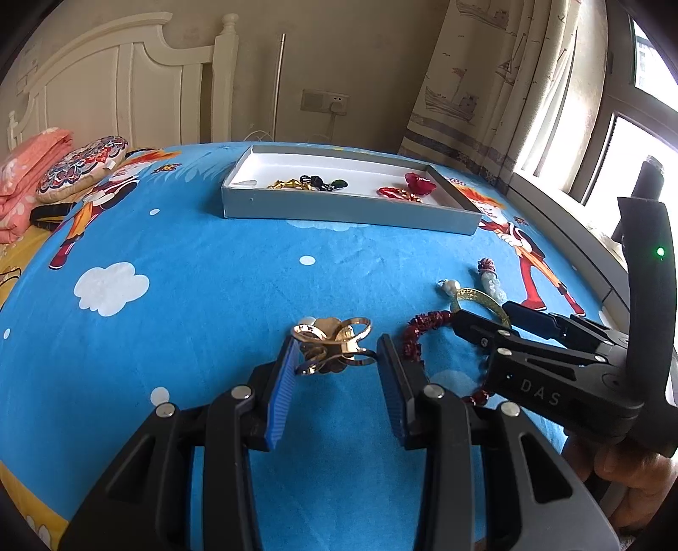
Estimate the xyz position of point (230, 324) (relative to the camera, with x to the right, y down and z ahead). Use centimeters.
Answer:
(-6.9, 2.9, 15.7)

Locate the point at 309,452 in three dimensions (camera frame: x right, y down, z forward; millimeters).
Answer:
(-14, 86, 109)

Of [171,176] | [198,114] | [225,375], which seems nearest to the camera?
[225,375]

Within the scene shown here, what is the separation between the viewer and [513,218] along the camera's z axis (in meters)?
0.40

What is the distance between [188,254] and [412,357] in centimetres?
19.1

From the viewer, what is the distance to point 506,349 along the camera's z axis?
0.11 metres

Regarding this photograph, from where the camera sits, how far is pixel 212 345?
0.470 feet

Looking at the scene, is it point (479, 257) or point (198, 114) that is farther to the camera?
point (198, 114)

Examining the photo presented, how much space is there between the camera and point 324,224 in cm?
25.7

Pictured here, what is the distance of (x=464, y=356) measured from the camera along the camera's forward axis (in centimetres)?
16.4

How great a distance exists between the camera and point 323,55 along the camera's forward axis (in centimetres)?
69.4

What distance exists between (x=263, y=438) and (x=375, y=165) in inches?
15.98

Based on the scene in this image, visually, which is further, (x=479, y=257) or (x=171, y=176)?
(x=171, y=176)

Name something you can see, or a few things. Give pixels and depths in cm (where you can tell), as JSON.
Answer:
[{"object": "bright window", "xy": [626, 161]}, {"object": "tray", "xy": [339, 211], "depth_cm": 25.4}, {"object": "white headboard", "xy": [126, 85]}, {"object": "blue cartoon sheet", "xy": [211, 271], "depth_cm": 18.7}, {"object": "patterned cushion", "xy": [83, 168]}, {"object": "socket", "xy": [325, 101], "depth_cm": 82.3}]

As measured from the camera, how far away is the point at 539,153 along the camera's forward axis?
0.51m

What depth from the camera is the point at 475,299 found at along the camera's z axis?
0.674ft

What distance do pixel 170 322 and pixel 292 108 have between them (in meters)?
0.96

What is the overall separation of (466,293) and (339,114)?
3.054 ft
